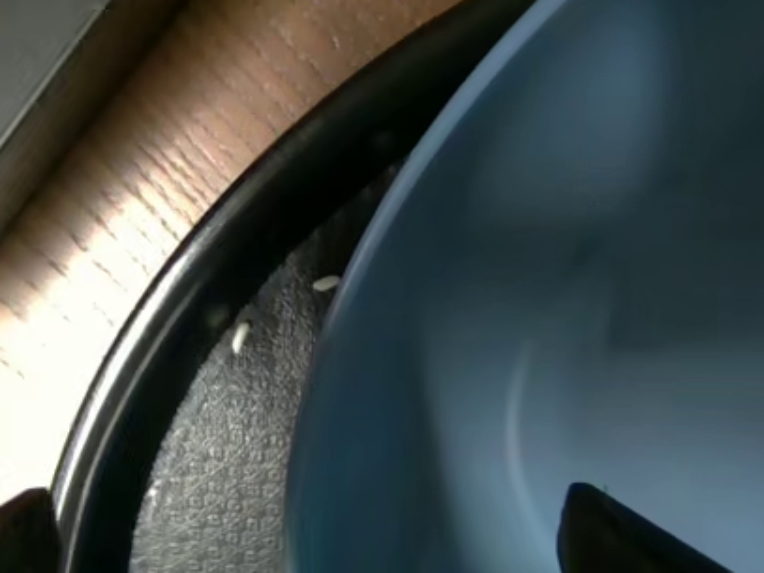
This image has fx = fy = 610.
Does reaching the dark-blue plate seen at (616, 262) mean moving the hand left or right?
right
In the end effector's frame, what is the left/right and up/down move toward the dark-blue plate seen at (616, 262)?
right: 5.6 centimetres / up: 3.4 centimetres
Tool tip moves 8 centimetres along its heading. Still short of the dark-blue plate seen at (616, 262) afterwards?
no
